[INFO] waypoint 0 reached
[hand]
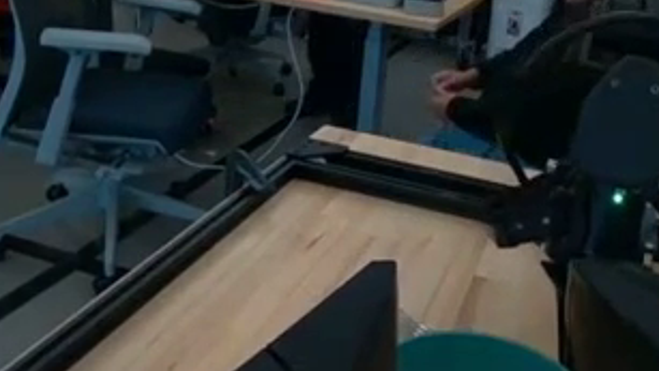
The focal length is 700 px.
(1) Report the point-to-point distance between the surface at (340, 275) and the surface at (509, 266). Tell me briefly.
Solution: Looks like 17.7 cm.
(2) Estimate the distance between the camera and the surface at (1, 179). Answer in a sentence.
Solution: It's about 285.2 cm away.
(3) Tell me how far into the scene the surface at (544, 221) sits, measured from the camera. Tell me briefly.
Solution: About 47.5 cm.
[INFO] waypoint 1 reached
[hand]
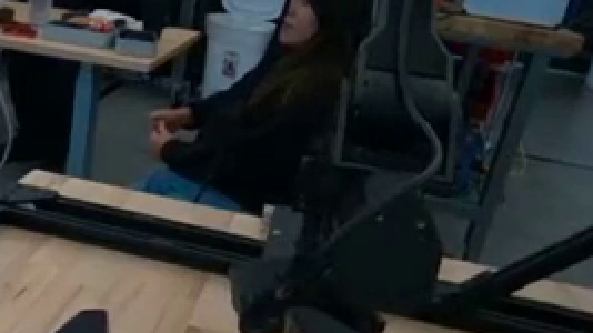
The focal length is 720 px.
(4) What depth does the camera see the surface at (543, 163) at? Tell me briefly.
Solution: Roughly 488.7 cm.
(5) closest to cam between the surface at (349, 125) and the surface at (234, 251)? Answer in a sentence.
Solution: Pretty sure it's the surface at (349, 125).
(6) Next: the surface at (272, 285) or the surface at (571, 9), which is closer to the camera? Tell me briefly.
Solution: Going with the surface at (272, 285).
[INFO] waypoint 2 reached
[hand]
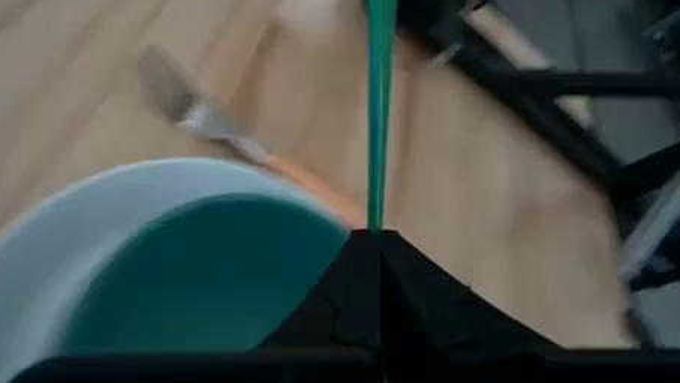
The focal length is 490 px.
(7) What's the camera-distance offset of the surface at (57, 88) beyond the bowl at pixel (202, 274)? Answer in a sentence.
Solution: The surface at (57, 88) sits 4.6 cm further back.
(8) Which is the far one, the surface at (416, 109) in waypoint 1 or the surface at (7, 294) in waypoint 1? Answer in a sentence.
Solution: I'd go with the surface at (7, 294) in waypoint 1.
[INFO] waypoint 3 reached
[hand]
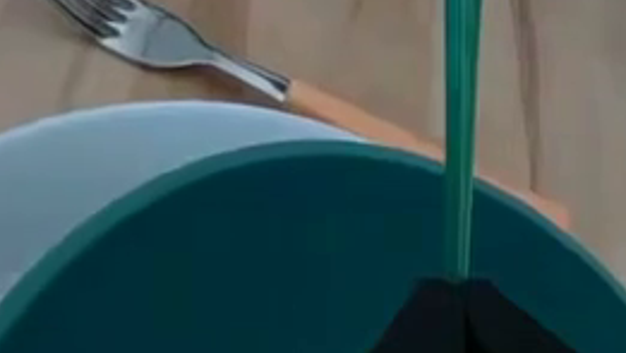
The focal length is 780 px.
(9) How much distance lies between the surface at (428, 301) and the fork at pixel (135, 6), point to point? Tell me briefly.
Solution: Close to 17.5 cm.
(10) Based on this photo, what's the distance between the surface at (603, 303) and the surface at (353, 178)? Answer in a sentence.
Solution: They're about 6.0 cm apart.
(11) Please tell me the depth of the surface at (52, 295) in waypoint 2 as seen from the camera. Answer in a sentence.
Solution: It's about 19.8 cm away.
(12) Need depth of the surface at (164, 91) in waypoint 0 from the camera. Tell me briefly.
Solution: 223.0 cm.
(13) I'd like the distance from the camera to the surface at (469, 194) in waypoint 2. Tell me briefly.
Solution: 43.5 cm or so.
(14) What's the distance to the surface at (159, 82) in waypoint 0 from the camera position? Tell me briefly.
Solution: Somewhere near 228.2 cm.
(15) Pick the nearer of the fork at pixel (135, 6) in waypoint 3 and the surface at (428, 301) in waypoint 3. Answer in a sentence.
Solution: The surface at (428, 301) in waypoint 3 sits closer.
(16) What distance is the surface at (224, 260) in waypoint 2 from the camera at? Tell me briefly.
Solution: Around 20.2 cm.
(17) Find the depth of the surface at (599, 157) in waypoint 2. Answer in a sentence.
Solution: It's roughly 62.1 cm from the lens.
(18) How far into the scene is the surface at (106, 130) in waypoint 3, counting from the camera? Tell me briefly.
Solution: 18.9 cm or so.
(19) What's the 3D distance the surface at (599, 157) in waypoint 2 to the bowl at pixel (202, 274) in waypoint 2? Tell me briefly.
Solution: Estimated: 57.9 cm.
